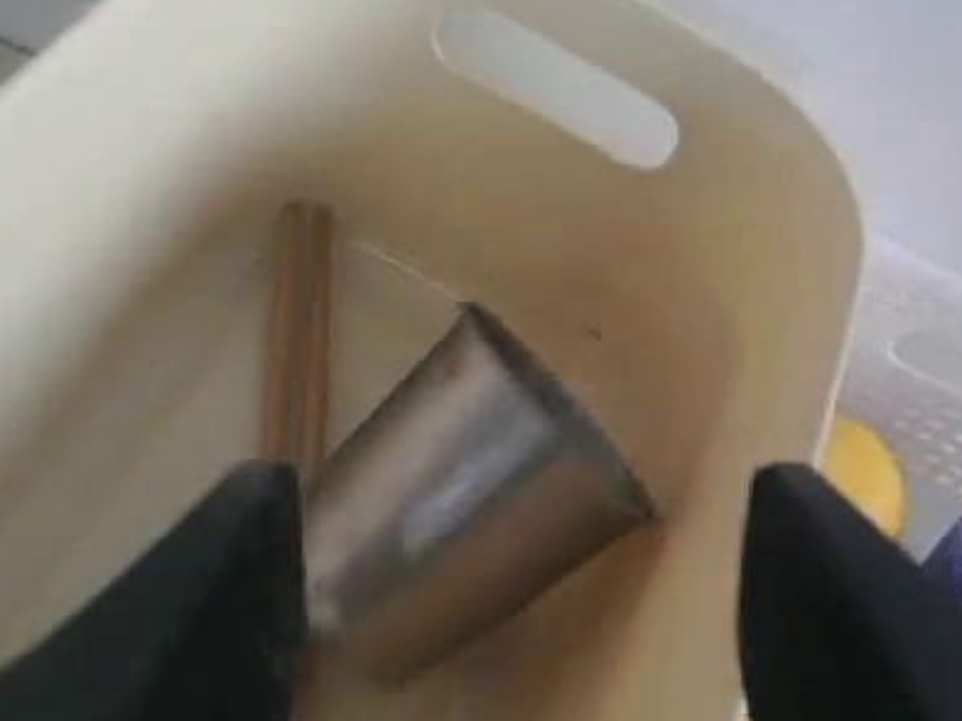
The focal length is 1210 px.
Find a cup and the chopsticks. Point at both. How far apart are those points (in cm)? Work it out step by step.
Cup: at (462, 486), depth ≈ 29.3 cm
Chopsticks: at (298, 339), depth ≈ 39.0 cm
Difference in the image plane ≈ 6.3 cm
Depth difference = 39.0 − 29.3 = 9.7 cm
Total distance = √(difference in the image plane² + depth difference²) = √(6.3² + 9.7²) = 11.6 cm
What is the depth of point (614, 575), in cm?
33.5
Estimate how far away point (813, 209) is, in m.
0.307
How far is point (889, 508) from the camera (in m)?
0.362
